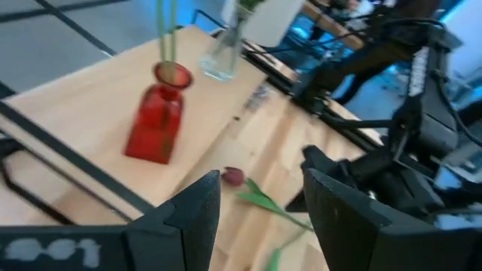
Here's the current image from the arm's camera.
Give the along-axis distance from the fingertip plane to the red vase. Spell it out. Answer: Fourteen centimetres
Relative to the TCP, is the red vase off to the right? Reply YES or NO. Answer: NO
